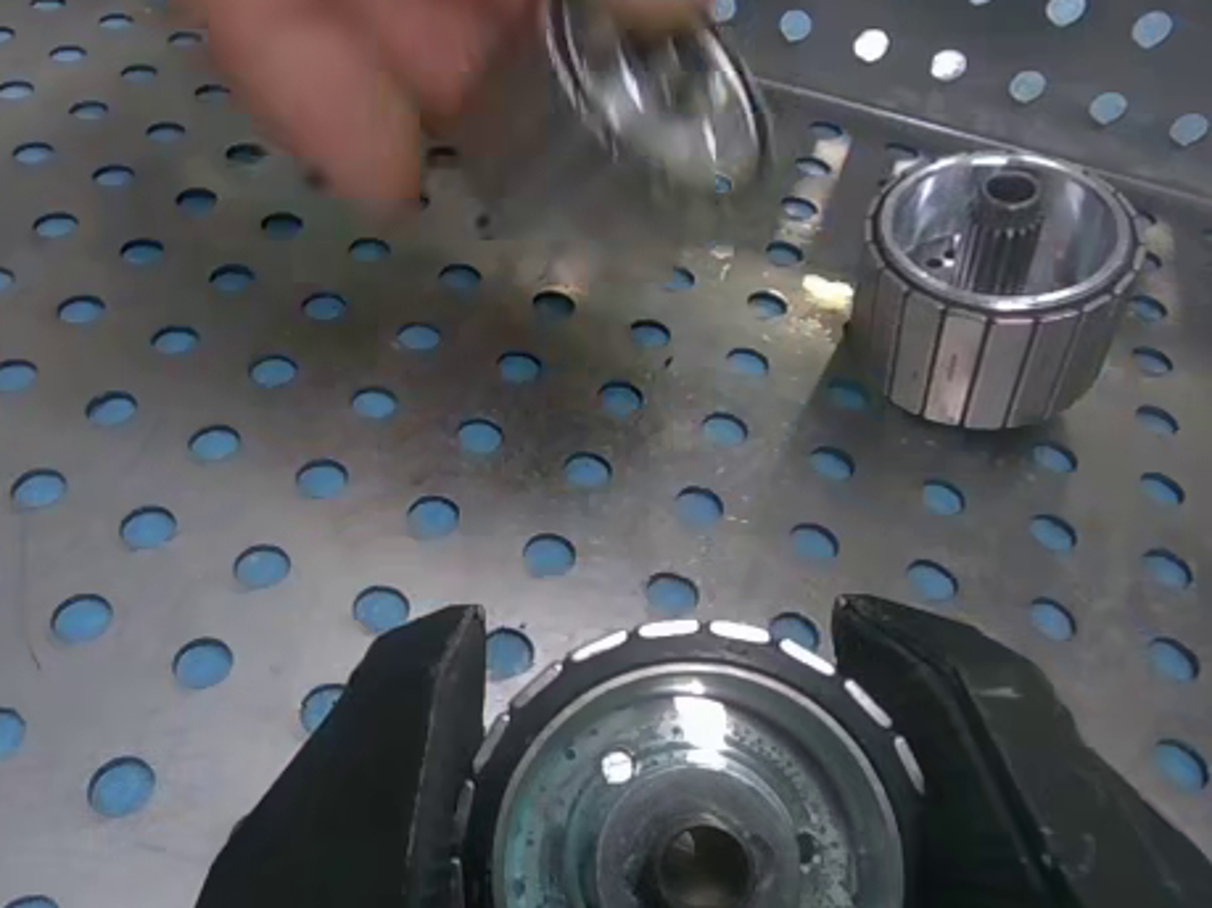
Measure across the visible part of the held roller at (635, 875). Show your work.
Physical span: about 3.5 cm
Edges: (463, 875), (914, 875)
Span in pixels = 914 - 463 = 451 px
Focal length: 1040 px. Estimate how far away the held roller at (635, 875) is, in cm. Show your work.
Depth = focal length * physical span / span in pixels = 1040 * 3.5 / 451 = 8.1 cm
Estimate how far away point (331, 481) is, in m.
0.135
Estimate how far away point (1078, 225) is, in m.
0.140
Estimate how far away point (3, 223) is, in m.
0.162
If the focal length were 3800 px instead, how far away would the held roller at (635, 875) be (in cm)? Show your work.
Depth = focal length * physical span / span in pixels = 3800 * 3.5 / 451 = 29.5 cm
